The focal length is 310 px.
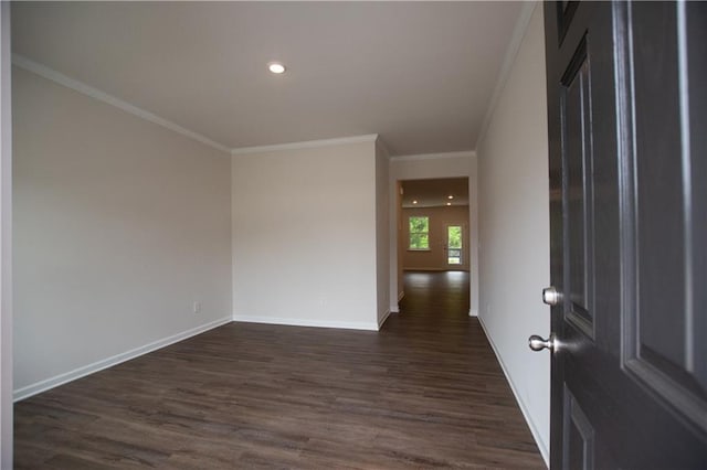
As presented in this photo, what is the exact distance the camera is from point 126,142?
311 centimetres

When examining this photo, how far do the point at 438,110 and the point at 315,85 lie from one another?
137cm

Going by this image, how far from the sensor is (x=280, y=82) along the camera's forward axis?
265cm

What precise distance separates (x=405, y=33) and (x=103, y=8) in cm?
183

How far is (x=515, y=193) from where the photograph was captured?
2227 millimetres

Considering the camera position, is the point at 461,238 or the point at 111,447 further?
the point at 461,238

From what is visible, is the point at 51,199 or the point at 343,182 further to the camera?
the point at 343,182

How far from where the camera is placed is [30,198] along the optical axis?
7.75 ft

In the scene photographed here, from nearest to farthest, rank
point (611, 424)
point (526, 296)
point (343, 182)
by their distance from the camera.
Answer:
1. point (611, 424)
2. point (526, 296)
3. point (343, 182)

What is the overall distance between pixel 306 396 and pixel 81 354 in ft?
6.82

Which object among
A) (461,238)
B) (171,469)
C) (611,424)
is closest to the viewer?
(611,424)

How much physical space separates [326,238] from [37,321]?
9.57 ft

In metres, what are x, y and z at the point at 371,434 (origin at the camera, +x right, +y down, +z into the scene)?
(0.11, 1.23, 1.89)

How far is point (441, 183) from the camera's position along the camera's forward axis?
7.49 m

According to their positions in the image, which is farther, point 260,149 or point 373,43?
point 260,149

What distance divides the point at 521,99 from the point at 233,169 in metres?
3.97

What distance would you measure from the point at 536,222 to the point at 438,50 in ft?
4.62

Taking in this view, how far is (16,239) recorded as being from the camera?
2260 mm

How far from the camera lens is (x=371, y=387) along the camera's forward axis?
98.2 inches

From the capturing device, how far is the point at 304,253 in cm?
441

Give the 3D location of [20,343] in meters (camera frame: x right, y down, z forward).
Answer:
(-2.50, 0.82, 2.30)

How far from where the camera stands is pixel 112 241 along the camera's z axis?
2961 millimetres

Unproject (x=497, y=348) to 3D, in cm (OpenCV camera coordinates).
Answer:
(144, 113, 305)
